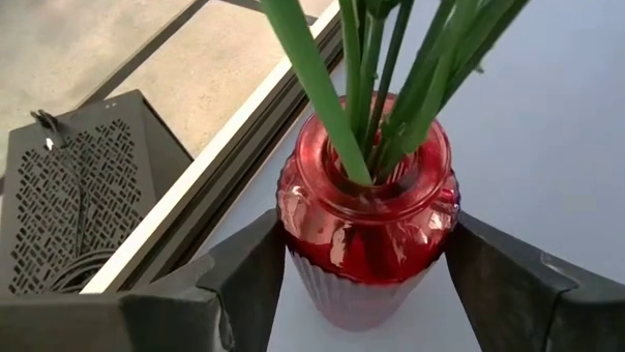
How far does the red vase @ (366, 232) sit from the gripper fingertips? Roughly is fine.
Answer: 27 millimetres
